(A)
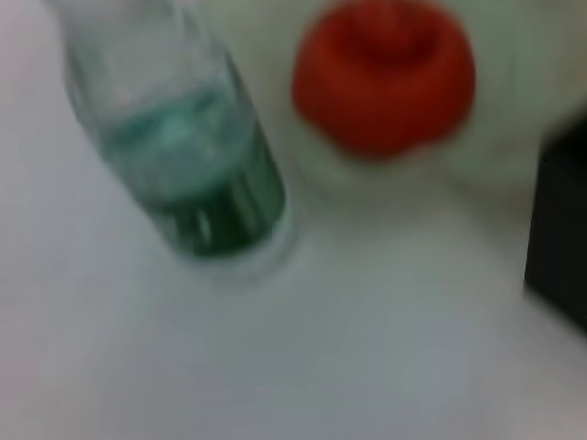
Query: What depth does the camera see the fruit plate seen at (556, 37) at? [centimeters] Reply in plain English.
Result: It's roughly 35.3 centimeters from the lens.
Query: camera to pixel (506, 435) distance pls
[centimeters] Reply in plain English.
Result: About 27.5 centimeters from the camera.
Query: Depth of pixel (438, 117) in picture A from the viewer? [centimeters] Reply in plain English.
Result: The camera is 31.5 centimeters from pixel (438, 117) in picture A.
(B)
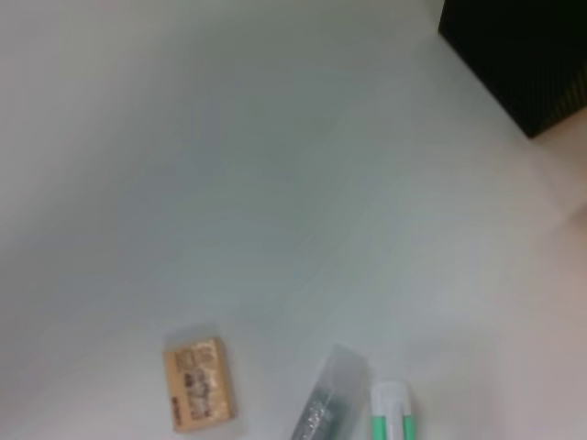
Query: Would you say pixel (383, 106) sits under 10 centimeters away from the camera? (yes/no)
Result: no
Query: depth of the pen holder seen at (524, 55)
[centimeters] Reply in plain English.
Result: I'd say 21.9 centimeters.
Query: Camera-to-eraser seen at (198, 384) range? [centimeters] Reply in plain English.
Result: Roughly 21.4 centimeters from the viewpoint.
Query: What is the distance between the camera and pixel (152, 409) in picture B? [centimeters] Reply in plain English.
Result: 22.0 centimeters, roughly.
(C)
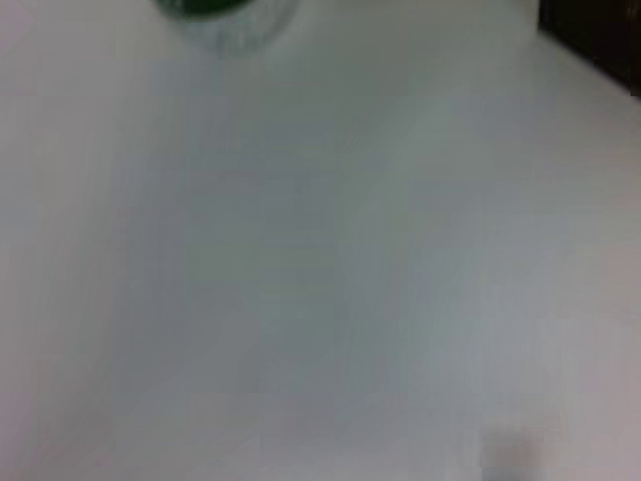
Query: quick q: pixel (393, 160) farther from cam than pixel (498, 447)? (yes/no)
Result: yes
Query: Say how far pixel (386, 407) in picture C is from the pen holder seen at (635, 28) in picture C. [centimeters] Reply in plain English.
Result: It's about 15.2 centimeters.
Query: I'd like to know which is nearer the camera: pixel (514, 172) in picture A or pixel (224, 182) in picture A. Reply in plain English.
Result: That would be pixel (224, 182) in picture A.
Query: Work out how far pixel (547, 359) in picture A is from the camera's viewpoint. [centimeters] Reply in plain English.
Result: Pixel (547, 359) in picture A sits about 28.6 centimeters away.
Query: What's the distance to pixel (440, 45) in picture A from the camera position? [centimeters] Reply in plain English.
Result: Roughly 31.3 centimeters from the viewpoint.
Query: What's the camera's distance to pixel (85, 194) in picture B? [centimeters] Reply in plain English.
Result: It's 25.0 centimeters away.
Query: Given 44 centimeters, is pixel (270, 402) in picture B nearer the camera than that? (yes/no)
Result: yes
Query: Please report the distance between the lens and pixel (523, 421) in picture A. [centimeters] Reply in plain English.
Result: Roughly 27.7 centimeters from the viewpoint.
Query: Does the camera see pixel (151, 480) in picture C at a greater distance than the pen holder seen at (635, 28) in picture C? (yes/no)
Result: yes
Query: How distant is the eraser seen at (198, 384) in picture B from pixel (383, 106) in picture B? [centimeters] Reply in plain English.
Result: approx 14.4 centimeters
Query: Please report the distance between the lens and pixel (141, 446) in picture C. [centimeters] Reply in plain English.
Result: 26.4 centimeters from the camera.
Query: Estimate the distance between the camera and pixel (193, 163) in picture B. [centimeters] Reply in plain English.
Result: Estimated at 25.1 centimeters.
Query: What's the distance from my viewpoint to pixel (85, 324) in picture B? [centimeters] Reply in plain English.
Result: 23.2 centimeters.
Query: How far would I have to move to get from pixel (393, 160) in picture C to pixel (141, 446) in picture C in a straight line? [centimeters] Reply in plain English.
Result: Roughly 14.4 centimeters.
